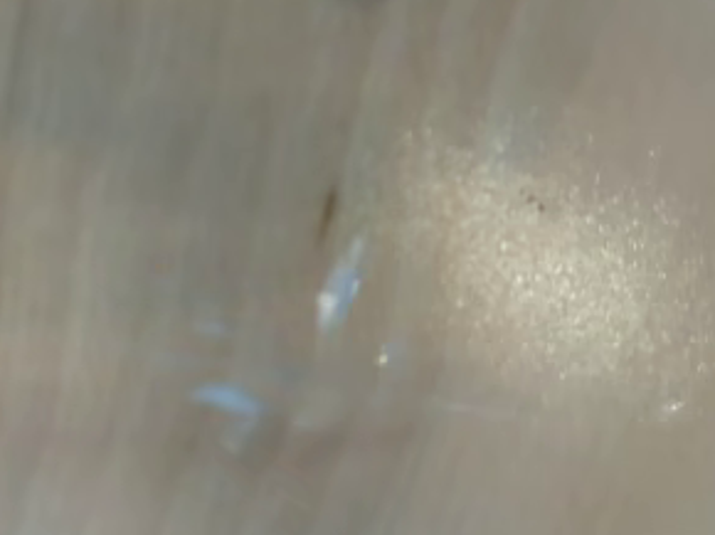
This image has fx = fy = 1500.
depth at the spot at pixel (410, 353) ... 5.4 inches
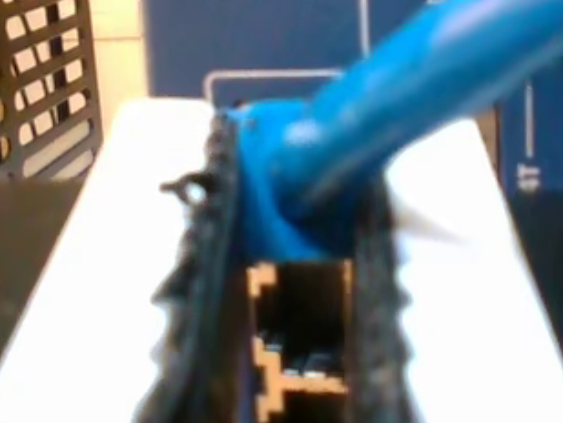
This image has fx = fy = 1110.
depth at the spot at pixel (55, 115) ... 19.6 inches
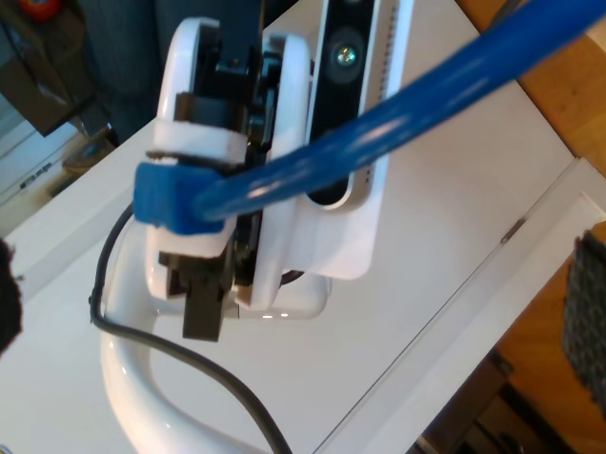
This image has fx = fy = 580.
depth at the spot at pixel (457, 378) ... 69.4 inches
